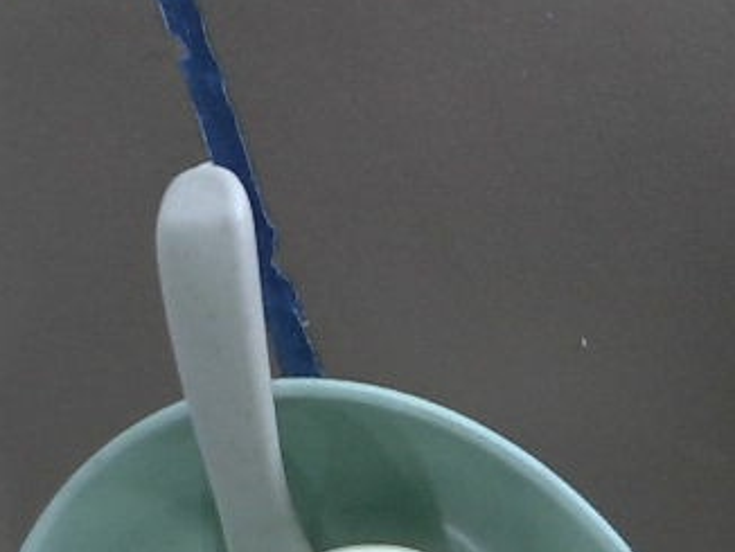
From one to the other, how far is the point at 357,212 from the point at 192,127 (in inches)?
1.87

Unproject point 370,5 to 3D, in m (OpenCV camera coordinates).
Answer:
(0.001, -0.063, 0.241)

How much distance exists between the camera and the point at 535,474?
197 mm

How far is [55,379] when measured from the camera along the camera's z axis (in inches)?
10.35

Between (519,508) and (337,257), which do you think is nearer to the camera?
(519,508)

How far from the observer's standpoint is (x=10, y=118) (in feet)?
0.876

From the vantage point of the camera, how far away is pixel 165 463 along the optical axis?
0.674 ft

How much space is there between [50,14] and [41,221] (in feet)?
0.179

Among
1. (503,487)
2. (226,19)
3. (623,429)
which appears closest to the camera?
(503,487)

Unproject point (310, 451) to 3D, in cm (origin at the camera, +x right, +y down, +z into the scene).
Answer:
(-1.2, 3.6, 21.4)

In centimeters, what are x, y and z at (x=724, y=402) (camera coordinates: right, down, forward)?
(7.3, 2.6, 22.2)

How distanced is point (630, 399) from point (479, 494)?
0.042 metres

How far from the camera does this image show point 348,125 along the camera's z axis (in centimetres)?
24.3

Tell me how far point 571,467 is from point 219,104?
11.6cm

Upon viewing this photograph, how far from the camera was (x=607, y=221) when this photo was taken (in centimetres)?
22.8

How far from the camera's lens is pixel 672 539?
0.737 feet

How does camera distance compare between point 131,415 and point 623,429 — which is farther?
point 131,415

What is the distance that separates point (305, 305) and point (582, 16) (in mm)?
90

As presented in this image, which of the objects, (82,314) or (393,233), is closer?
(393,233)

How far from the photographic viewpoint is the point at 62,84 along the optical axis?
0.263 m

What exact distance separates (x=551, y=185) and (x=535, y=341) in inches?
1.34

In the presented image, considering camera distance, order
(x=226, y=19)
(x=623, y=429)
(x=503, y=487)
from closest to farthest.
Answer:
1. (x=503, y=487)
2. (x=623, y=429)
3. (x=226, y=19)

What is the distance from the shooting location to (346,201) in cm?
24.3
